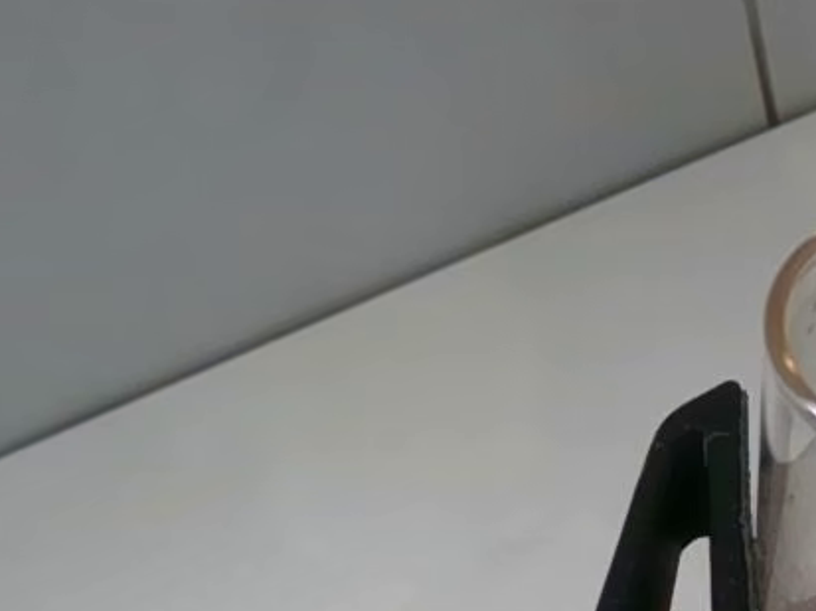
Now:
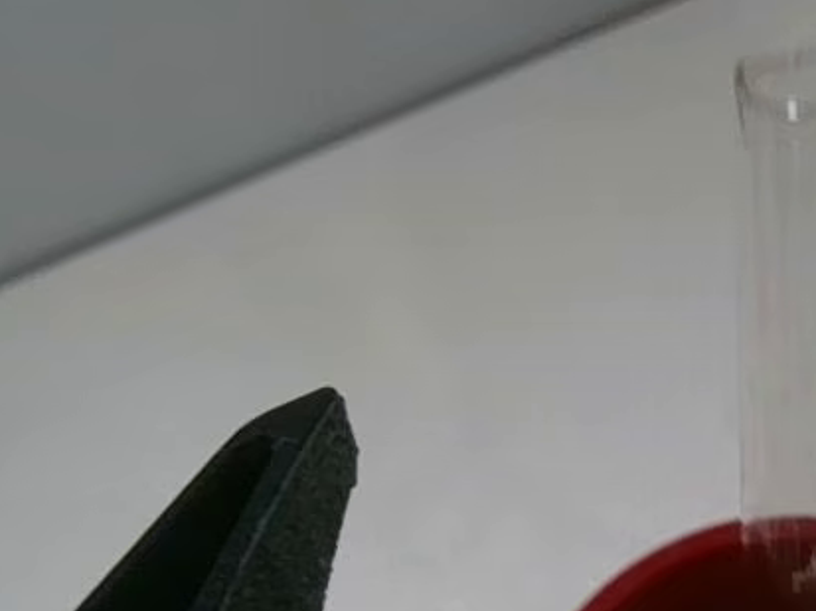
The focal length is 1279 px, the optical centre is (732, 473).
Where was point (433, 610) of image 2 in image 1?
out of view
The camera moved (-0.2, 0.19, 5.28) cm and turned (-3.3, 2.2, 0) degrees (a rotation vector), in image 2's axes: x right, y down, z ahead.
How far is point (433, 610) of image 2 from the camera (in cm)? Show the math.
Same point in image 1: out of view, so can't triangulate
Estimated depth: about 29.1 cm
